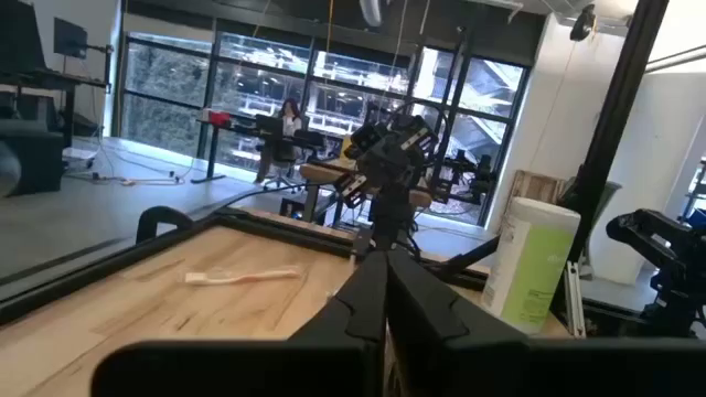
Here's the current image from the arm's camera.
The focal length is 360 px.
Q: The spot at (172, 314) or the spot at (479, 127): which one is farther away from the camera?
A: The spot at (479, 127)
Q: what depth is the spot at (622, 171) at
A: 13.4 ft
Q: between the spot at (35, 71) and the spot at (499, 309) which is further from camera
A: The spot at (35, 71)
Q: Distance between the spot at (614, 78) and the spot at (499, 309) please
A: 1.6 ft
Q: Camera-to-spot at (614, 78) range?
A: 2.1 ft
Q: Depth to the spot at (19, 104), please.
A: 9.9 ft
